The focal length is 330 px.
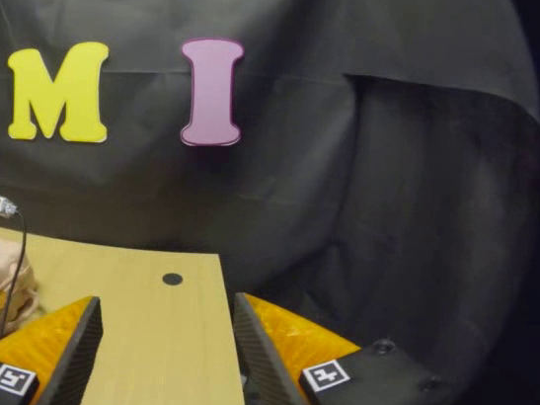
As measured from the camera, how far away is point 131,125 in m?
0.749

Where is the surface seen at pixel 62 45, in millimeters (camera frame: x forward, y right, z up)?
(649, -525, 492)

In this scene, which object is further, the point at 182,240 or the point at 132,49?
the point at 182,240

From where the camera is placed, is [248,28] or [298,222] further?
[298,222]

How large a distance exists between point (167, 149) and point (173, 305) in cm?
44.3

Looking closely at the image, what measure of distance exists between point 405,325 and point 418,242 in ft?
0.819

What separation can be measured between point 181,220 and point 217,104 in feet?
1.231

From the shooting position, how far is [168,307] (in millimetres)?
690

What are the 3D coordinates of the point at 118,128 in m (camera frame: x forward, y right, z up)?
(0.747, -0.379, 0.218)

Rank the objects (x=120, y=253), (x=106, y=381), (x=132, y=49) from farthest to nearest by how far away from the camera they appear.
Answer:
(x=120, y=253), (x=132, y=49), (x=106, y=381)

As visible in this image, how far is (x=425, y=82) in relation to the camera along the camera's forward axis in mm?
698

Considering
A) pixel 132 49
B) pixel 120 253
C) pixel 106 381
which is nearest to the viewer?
pixel 106 381

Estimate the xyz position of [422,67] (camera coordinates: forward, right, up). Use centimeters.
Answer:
(69.5, 41.7, 35.6)

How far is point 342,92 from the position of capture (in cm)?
89.2

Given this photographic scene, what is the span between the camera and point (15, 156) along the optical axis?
72.2 cm

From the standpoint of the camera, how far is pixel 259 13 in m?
0.737

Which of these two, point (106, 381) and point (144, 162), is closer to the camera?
point (106, 381)

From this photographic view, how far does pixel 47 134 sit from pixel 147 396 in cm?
78.8

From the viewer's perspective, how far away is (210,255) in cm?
94.1

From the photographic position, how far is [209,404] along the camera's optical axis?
45.8 centimetres

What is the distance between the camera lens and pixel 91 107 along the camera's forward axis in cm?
71.5

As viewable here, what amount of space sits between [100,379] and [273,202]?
2.204ft

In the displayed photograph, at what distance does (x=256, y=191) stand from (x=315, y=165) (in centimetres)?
18.8
